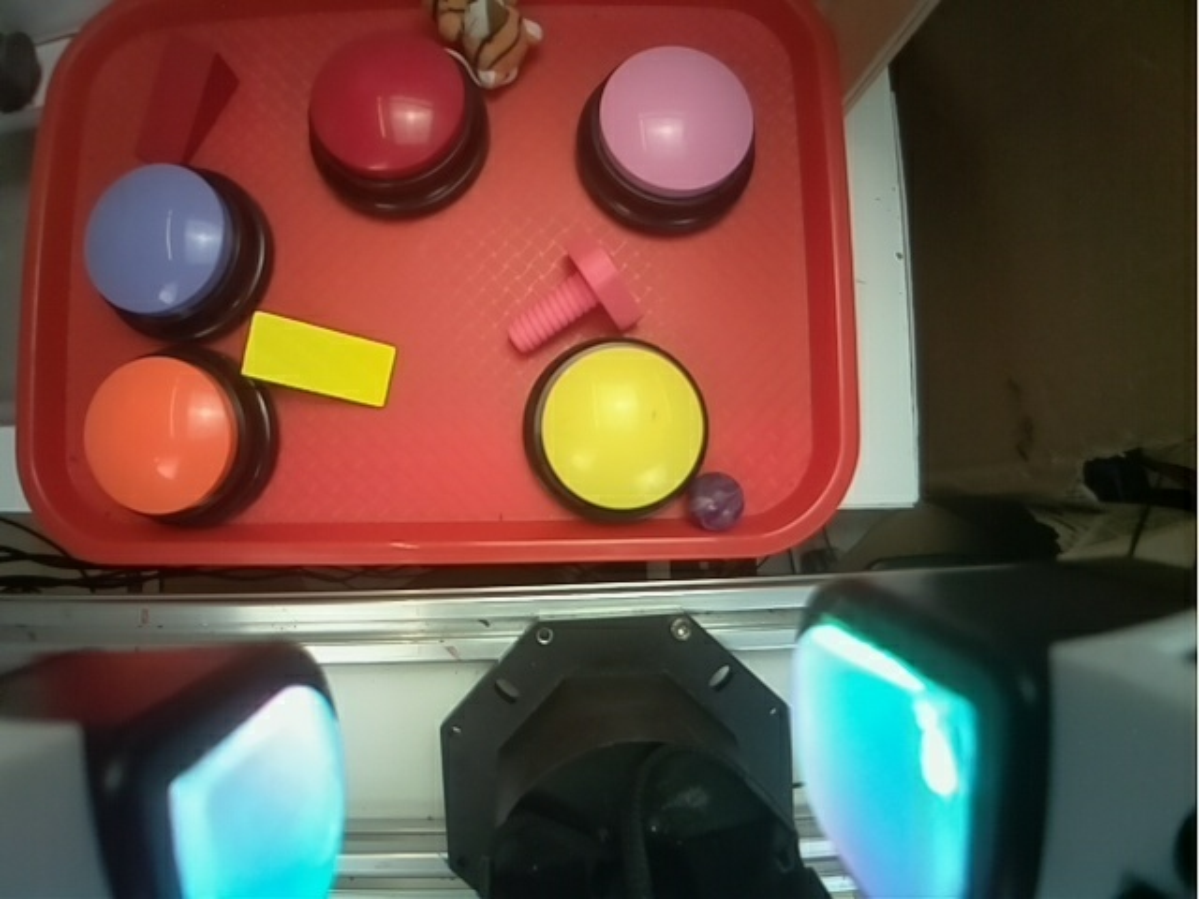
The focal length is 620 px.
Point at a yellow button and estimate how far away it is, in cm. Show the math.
Position in the image: (619, 424)
Edges: (552, 493), (680, 365)
Size in pixels = √((680 − 552)² + (493 − 365)²) = 181 px
Physical size ≈ 8.0 cm
Distance from the camera = focal length × physical size / size in pixels = 620 × 8.0 / 181 = 27.4 cm
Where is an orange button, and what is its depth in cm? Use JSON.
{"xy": [165, 431], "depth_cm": 25.8}
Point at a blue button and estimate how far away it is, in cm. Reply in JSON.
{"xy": [165, 240], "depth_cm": 26.0}
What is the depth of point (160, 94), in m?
0.280
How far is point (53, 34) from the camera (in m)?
0.295
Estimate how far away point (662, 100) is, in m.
0.268
